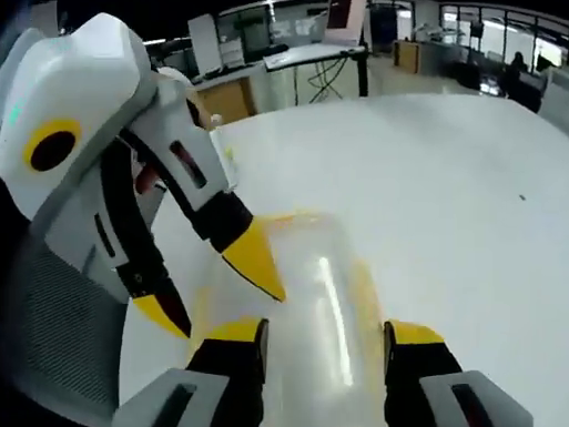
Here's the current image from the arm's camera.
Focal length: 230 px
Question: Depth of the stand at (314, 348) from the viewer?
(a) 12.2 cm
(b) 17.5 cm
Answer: (b) 17.5 cm

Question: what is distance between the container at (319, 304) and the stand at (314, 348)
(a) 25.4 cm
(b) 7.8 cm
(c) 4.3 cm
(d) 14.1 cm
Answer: (c) 4.3 cm

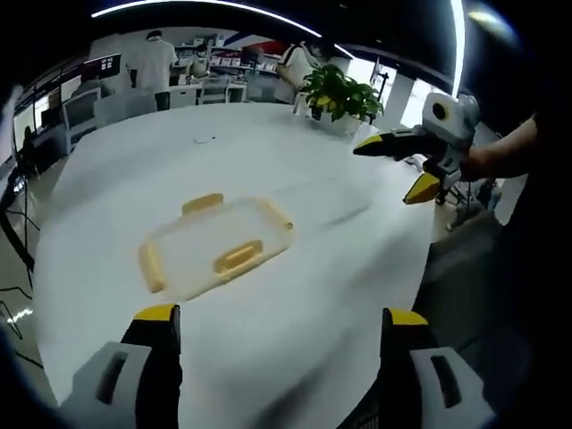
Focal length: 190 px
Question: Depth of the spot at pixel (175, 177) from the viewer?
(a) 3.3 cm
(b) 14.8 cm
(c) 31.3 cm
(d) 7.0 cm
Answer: (c) 31.3 cm

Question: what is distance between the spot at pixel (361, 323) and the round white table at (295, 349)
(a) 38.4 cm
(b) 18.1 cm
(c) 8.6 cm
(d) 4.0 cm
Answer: (c) 8.6 cm

